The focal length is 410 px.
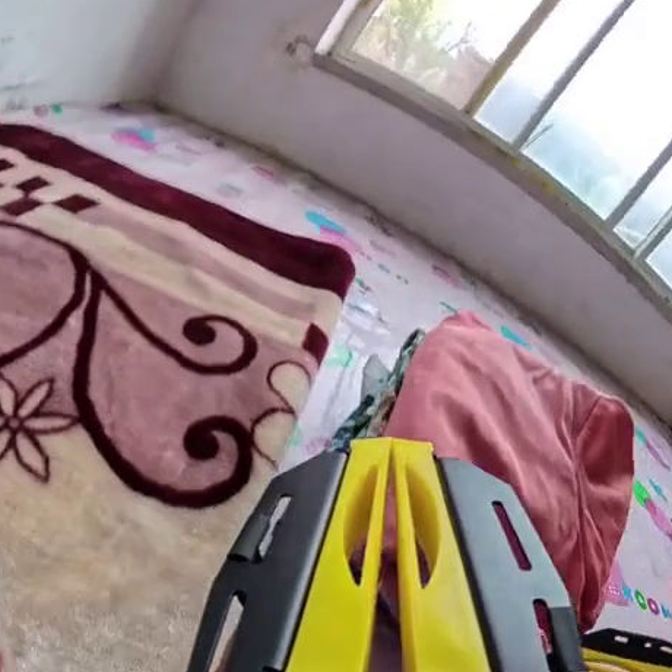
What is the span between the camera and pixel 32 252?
0.484 m

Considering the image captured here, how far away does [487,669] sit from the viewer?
0.049 metres

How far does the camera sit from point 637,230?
174.8cm

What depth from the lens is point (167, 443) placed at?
351mm

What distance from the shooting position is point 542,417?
38.4cm

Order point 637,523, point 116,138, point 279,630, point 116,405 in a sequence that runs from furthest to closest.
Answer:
point 116,138, point 637,523, point 116,405, point 279,630

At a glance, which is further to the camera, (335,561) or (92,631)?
(92,631)

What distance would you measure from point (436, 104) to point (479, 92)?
0.771 feet

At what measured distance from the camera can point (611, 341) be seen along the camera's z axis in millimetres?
1773

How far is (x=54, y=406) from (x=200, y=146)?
1.363m

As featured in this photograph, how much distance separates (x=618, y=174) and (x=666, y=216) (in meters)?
0.349

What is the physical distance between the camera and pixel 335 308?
27.55 inches

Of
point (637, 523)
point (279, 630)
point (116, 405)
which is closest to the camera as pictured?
point (279, 630)

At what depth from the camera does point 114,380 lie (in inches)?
15.03

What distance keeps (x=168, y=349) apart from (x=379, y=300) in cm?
60.1

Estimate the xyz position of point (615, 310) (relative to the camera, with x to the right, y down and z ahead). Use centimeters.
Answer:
(131.5, -19.4, 170.5)

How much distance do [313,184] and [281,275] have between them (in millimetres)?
1045

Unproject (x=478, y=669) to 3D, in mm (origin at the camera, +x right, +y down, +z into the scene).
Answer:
(24, 54, 50)

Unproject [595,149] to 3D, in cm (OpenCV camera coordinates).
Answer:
(115.6, -94.9, 163.7)

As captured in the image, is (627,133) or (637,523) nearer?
(637,523)

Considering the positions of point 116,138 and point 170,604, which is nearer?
point 170,604

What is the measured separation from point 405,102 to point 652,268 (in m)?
1.462

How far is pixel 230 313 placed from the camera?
1.850ft
